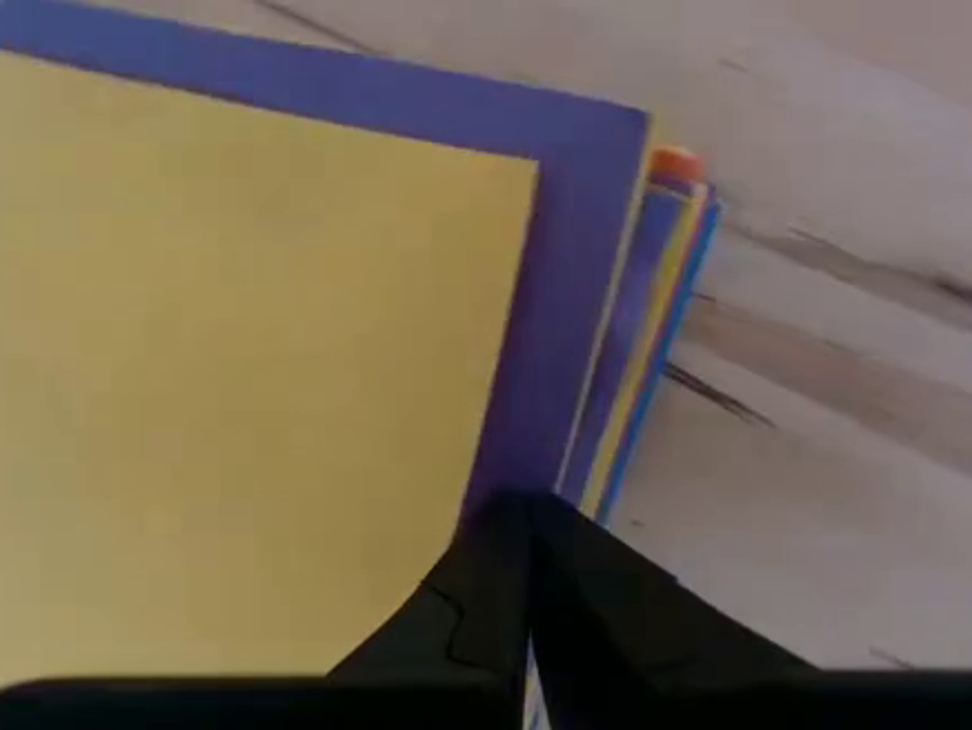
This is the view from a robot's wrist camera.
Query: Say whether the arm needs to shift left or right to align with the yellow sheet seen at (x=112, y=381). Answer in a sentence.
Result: To grasp the yellow sheet seen at (x=112, y=381), the jaws have to slide left.
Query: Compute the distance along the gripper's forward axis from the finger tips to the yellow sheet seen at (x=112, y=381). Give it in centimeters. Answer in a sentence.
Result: Only counting the approach direction, the yellow sheet seen at (x=112, y=381) is forward of the fingertip plane by 1.0 cm.
